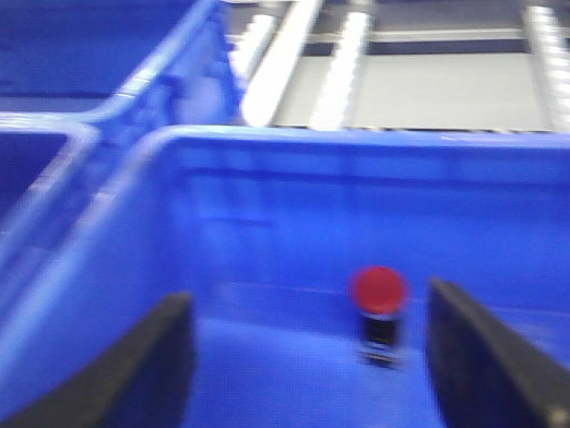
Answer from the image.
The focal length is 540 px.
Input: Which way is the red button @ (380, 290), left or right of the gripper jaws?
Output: Hmm, right.
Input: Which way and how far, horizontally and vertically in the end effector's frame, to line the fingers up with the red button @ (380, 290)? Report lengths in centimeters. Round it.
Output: Shift 5 centimeters right and 13 centimeters down.
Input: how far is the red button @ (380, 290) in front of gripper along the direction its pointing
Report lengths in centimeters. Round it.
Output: About 22 centimeters, forward only.
